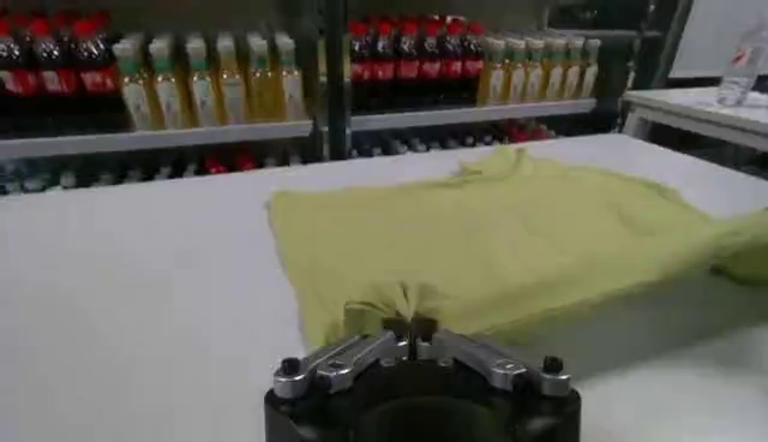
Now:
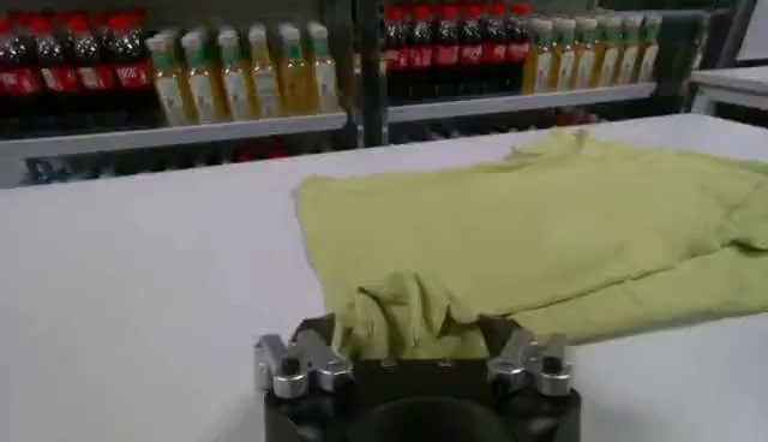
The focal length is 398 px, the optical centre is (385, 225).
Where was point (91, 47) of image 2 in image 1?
[54, 51]
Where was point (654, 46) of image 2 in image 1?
[594, 66]
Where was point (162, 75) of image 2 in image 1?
[128, 80]
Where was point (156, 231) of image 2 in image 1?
[141, 241]
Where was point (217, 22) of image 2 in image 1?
[184, 30]
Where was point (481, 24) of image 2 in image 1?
[440, 41]
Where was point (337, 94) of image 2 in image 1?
[303, 103]
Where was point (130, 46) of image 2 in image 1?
[95, 50]
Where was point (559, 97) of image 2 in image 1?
[511, 110]
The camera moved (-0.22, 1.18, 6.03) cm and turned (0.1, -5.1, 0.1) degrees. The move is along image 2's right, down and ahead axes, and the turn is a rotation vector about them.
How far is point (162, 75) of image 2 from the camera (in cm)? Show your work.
Match in image 1: (128, 80)
Lens distortion: small
Without the rotation = (128, 80) rotated by (-0.1, 5.1, -0.1) degrees = (175, 89)
Disparity in y = 89 − 75 = 14 px
Pixels from centre = 89 − 225 = -136 px
Depth = (focal length × move down − pixels from centre × move ahead) ÷ disparity = (398 × 1.18 − (-136) × 6.03) ÷ 14 = (469.64 − (-820.08)) ÷ 14 = 1289.72 ÷ 14 = 92.1 cm
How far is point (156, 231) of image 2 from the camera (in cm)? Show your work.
Match in image 1: (141, 241)
Lens distortion: small
Without the rotation = (141, 241) rotated by (-0.1, 5.1, -0.1) degrees = (187, 241)
Disparity in x = 187 − 156 = 31 px
Pixels from centre = 187 − 385 = -198 px
Depth = (focal length × move right − pixels from centre × move ahead) ÷ disparity = (398 × (-0.22) − (-198) × 6.03) ÷ 31 = (-87.56 − (-1193.94)) ÷ 31 = 1106.38 ÷ 31 = 35.7 cm
